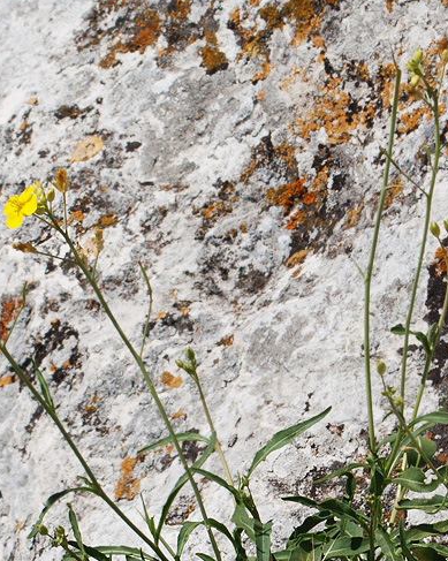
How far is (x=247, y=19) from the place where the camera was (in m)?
3.66

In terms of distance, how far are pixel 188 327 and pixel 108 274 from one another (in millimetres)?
409

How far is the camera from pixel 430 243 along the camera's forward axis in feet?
9.41

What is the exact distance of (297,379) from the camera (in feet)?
9.64

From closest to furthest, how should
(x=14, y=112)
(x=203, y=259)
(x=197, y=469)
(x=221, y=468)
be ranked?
1. (x=197, y=469)
2. (x=221, y=468)
3. (x=203, y=259)
4. (x=14, y=112)

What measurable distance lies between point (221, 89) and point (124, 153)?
46 cm

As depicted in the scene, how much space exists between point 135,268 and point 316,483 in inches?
53.8

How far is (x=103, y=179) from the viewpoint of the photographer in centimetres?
367

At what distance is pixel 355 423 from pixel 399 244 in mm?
591

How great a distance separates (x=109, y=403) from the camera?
325 cm

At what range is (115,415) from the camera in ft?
10.6

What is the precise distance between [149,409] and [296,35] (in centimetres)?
151

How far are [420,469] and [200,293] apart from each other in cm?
139

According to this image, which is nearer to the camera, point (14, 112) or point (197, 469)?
point (197, 469)

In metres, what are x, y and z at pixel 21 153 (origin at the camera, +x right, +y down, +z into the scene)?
(-0.87, -0.55, 3.88)

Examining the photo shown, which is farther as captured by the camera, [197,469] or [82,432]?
[82,432]

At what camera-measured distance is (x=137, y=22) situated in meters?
3.94

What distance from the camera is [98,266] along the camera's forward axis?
349 centimetres

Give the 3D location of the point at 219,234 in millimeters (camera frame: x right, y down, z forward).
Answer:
(-20, -170, 3418)

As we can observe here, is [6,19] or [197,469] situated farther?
[6,19]

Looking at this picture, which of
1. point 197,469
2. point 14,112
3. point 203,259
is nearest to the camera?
point 197,469

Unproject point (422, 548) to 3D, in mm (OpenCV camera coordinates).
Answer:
(478, 650, 2203)

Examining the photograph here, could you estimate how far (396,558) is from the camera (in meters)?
1.98
